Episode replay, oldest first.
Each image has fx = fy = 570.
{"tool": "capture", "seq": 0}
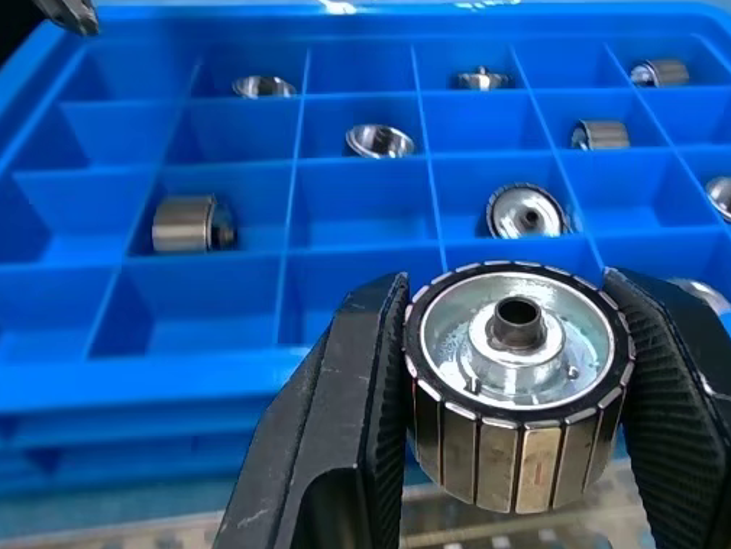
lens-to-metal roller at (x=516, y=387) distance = 0.074 m
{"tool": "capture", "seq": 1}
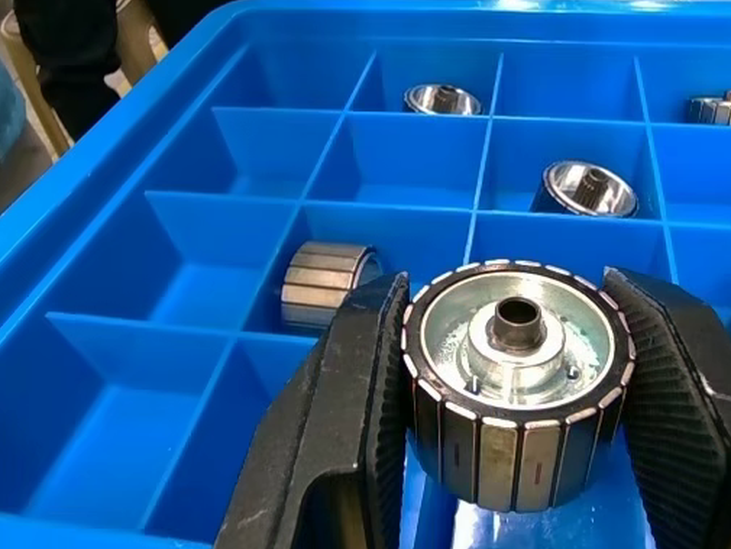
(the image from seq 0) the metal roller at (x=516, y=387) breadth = 0.028 m
